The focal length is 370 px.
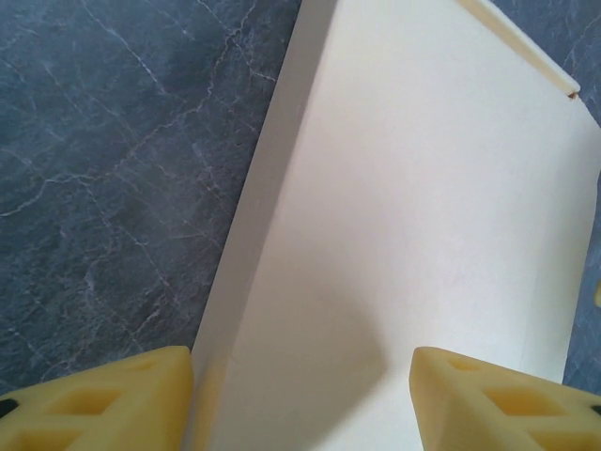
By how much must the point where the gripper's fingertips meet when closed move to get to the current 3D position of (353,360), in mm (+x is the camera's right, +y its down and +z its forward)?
(14, 0, 2)

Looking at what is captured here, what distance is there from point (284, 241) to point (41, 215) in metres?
0.065

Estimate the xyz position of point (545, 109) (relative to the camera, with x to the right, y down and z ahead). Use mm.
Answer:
(91, -43, 133)

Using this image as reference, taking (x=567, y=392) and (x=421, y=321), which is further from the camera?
(x=421, y=321)

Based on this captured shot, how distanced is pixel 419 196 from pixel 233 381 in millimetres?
69

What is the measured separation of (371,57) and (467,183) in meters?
0.049

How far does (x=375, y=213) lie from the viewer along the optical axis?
0.321 feet

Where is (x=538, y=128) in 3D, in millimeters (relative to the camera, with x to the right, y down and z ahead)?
(87, -35, 131)

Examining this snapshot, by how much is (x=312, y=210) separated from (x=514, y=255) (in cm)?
8.2

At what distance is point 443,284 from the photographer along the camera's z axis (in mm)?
110

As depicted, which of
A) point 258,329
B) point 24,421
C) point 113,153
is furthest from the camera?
point 113,153

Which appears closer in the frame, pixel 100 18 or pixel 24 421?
pixel 24 421

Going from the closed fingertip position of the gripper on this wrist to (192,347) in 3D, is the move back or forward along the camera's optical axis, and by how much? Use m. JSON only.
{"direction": "forward", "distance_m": 0.023}

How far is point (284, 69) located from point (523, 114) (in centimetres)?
8.4

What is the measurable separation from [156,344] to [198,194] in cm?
4.7

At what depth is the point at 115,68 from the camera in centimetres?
10.3

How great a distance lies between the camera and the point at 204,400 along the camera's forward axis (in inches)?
3.39

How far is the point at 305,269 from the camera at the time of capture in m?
0.089

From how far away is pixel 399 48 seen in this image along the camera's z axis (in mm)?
100

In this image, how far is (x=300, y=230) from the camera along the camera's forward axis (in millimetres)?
88

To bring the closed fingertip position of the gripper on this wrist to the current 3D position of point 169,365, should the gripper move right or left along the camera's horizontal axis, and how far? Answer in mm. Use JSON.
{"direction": "left", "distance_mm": 29}

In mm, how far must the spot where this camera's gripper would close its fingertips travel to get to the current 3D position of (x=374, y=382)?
22

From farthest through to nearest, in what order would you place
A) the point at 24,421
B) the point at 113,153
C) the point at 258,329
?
the point at 113,153 → the point at 258,329 → the point at 24,421

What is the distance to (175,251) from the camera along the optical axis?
0.369ft

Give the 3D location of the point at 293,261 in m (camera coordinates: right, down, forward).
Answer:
(-0.001, 0.008, 0.087)

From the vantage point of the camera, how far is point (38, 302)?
0.316ft

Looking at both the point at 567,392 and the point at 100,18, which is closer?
the point at 567,392
